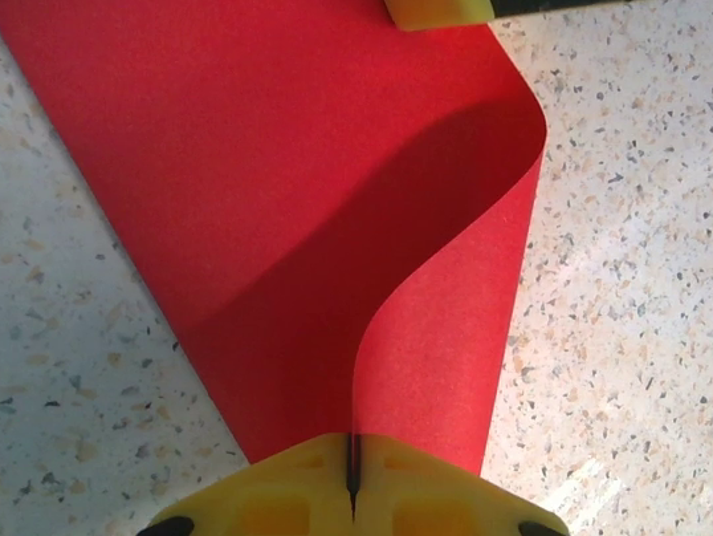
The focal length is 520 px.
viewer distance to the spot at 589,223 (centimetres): 14
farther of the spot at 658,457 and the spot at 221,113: spot at 658,457
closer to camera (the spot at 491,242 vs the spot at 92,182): spot at 92,182
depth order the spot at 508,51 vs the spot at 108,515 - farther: spot at 508,51
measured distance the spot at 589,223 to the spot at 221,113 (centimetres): 10
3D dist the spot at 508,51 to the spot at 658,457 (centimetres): 12
